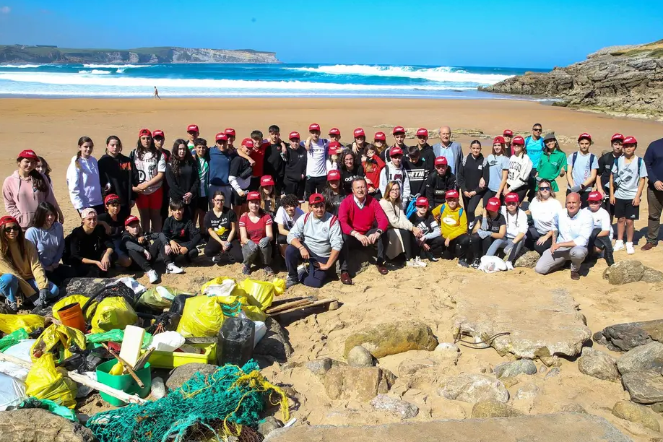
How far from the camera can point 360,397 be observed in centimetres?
447

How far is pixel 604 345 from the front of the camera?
5322mm

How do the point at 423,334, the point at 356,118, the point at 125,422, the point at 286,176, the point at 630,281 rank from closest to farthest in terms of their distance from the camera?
the point at 125,422 → the point at 423,334 → the point at 630,281 → the point at 286,176 → the point at 356,118

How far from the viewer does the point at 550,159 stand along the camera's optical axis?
8.00 metres

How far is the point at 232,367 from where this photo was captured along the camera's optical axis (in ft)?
14.1

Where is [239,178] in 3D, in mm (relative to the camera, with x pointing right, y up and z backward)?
(-1356, 623, -7938)

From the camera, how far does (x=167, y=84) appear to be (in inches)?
1605

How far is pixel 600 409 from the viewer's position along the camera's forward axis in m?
4.24

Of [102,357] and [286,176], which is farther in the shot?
[286,176]

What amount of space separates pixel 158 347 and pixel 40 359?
88cm

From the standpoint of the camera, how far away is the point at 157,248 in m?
7.15

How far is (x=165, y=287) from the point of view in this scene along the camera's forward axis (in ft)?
21.0

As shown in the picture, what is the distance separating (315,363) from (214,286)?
56.5 inches

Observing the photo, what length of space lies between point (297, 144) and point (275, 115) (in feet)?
44.6

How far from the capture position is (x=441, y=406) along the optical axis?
4.36 metres

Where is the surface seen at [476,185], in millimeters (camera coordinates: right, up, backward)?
(2246, 554, -8166)

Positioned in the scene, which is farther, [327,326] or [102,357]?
[327,326]

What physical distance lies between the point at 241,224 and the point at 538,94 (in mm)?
36241

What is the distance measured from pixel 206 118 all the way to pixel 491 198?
15827mm

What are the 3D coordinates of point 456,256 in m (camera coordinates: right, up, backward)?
(1.81, -0.52, -7.63)

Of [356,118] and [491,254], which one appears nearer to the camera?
[491,254]

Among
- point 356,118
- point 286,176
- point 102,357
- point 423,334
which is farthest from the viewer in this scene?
point 356,118

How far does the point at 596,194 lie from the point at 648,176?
3.73ft
